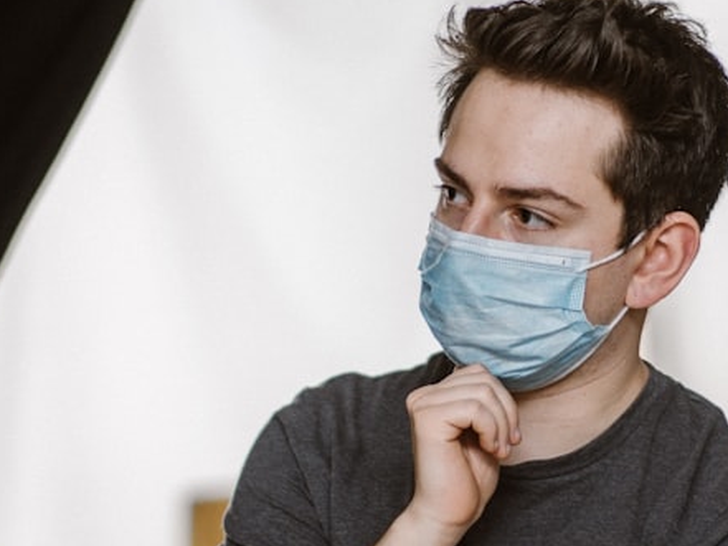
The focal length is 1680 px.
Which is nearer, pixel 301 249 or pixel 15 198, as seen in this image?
pixel 15 198

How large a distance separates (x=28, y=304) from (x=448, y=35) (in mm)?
3008

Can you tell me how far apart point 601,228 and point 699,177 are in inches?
6.4

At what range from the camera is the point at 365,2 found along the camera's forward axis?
177 inches

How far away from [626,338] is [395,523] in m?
0.36

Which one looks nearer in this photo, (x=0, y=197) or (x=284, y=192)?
(x=0, y=197)

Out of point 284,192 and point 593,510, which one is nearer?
point 593,510

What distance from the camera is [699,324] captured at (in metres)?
4.59

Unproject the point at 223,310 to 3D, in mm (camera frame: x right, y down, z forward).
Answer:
(-383, 105, 4689)

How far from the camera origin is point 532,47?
177 centimetres

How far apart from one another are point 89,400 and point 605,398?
318 centimetres

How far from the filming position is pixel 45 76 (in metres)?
1.71

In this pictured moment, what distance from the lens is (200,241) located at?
471cm

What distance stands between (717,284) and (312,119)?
120 centimetres

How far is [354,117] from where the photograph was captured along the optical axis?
4556mm

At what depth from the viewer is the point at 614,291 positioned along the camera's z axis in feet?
5.84

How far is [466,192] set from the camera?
1.76 meters

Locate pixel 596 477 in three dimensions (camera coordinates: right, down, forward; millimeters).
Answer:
(239, 211, 1714)

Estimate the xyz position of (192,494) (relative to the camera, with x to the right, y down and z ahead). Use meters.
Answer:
(-0.47, 0.61, 4.71)

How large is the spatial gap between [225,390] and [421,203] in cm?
76

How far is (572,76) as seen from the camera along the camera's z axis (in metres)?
1.77
